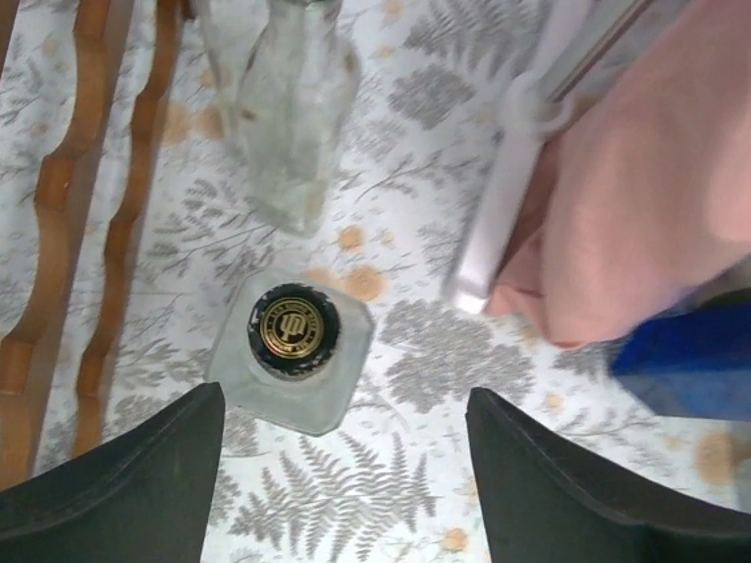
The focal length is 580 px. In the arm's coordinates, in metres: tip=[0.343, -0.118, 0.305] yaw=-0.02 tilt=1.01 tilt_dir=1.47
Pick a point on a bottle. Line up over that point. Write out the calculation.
Bottle: at (300, 80)
Spot straight below the gripper: (322, 400)
Offset right in the picture ≈ -0.011 m
Offset up in the picture ≈ 0.143 m
Picture right, in the arm's axes = (cos(yaw), sin(yaw)) = (cos(-0.02), sin(-0.02)) = (1.000, -0.020)
Picture up, in the arm's axes = (-sin(yaw), cos(yaw)) = (0.020, 1.000)
Move = offset right · picture right + offset up · picture up = -0.011 · (1.000, -0.020) + 0.143 · (0.020, 1.000) = (-0.008, 0.143) m
New position = tip + move = (0.343, -0.118) + (-0.008, 0.143) = (0.335, 0.025) m
Distance to move = √((-0.008)² + 0.143²) = 0.143 m
Lined up to begin with (within 0.02 m)? 0.143 ≥ 0.02, so no
